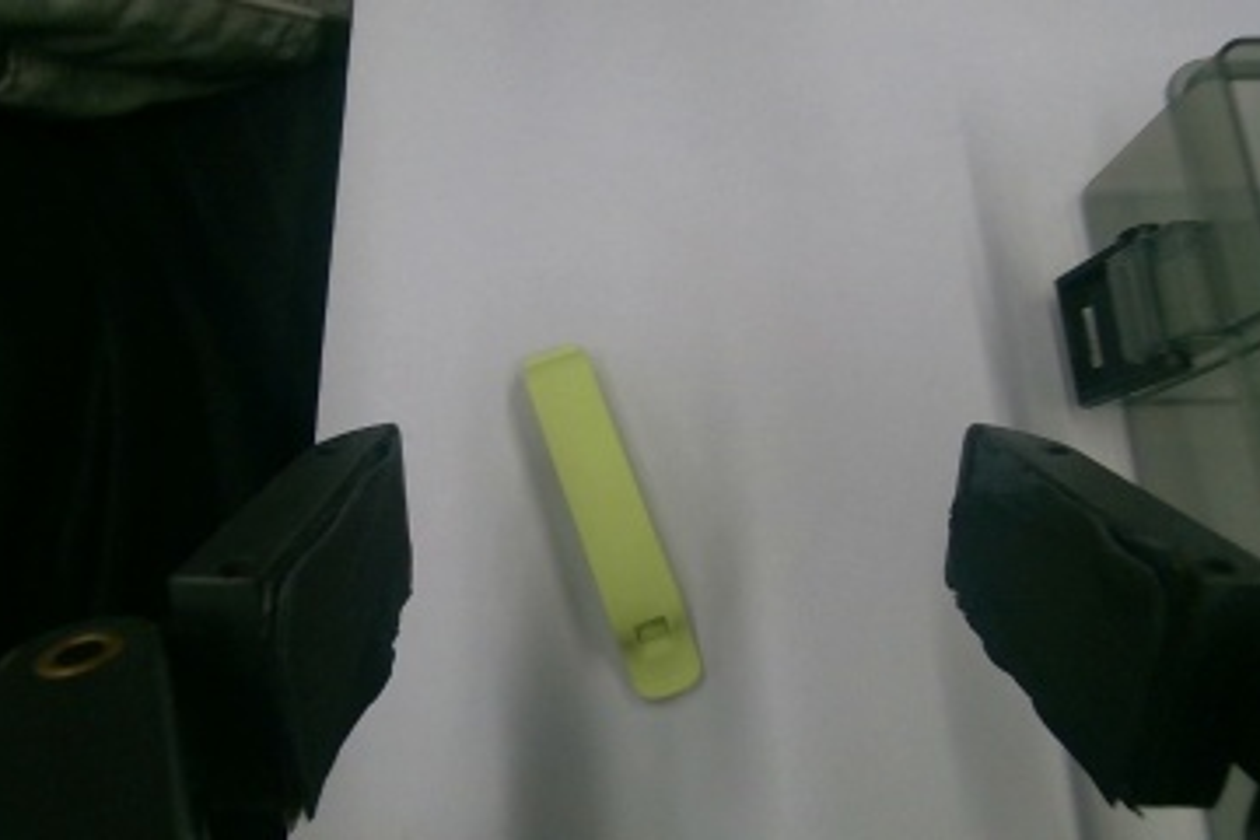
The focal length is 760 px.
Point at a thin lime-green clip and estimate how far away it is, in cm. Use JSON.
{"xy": [642, 600], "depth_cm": 13.8}
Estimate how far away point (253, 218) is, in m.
0.247
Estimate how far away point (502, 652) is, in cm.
14.0
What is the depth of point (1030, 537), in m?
0.082
